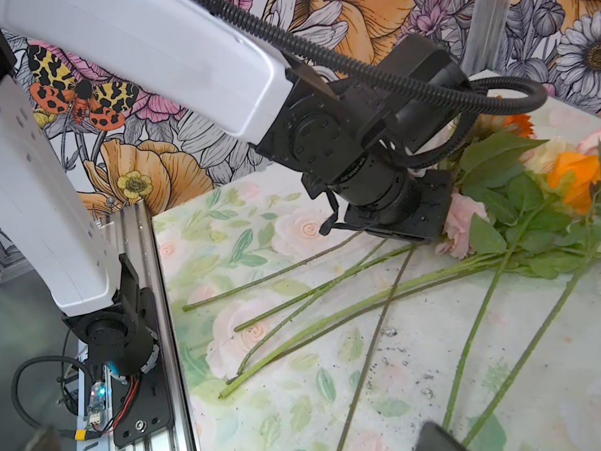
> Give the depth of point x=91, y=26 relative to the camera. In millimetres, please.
181 mm
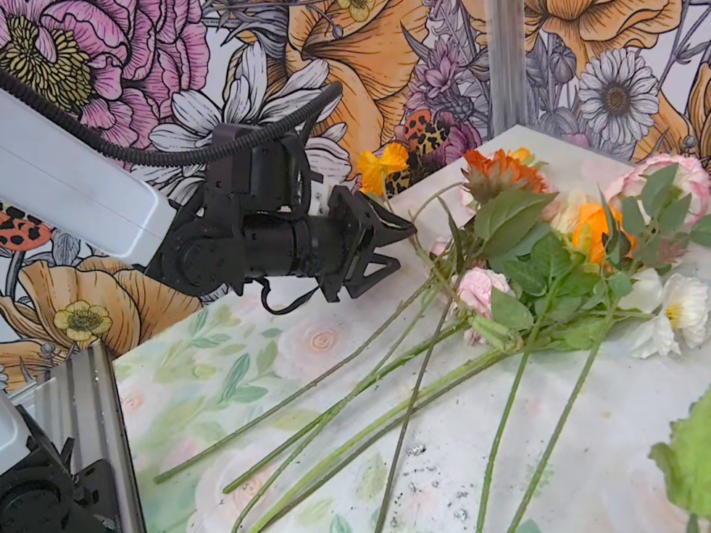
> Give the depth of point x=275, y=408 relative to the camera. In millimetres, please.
498 mm
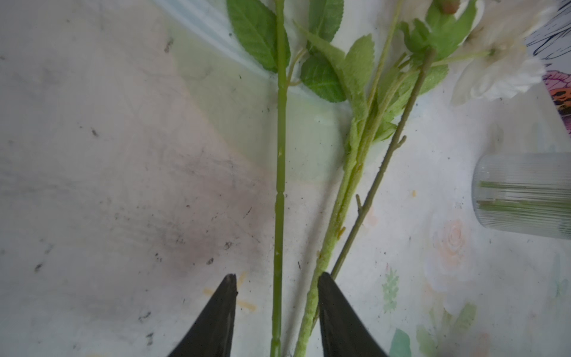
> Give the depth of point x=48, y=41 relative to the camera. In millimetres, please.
83 mm
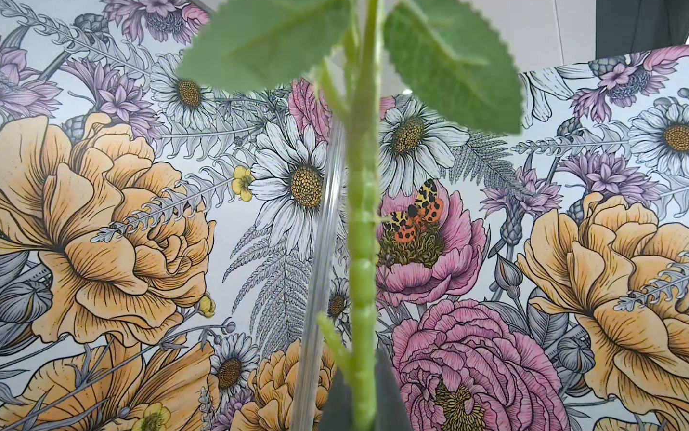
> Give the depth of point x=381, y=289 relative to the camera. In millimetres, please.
767 mm
